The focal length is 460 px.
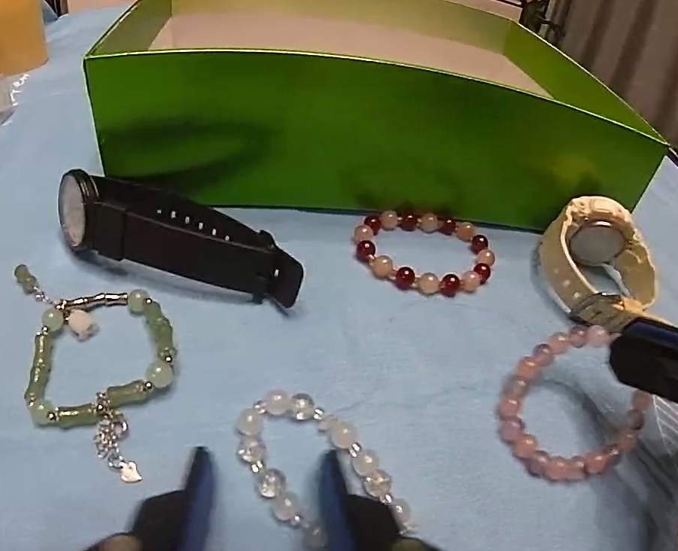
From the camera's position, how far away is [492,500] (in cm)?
12.7

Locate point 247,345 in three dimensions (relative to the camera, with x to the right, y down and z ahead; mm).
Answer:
(-30, 23, 151)

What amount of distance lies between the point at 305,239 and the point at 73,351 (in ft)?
0.335

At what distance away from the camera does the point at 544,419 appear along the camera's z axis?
0.501ft

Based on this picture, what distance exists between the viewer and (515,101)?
175mm

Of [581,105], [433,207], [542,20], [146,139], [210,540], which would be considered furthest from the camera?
[542,20]

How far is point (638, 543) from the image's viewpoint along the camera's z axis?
12.3cm

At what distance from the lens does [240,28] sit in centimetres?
31.6

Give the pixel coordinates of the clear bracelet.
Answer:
(317, 463)

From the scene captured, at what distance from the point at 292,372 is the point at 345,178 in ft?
0.295

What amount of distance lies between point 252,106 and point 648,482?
21.3 centimetres

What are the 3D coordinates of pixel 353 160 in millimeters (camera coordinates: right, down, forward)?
(7, -48, 191)

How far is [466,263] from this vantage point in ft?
0.667

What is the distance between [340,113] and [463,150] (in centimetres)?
5.7

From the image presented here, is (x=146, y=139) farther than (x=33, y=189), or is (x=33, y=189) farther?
(x=33, y=189)

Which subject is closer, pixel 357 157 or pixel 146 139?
pixel 146 139

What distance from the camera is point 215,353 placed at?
14.7 cm

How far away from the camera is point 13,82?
0.285m
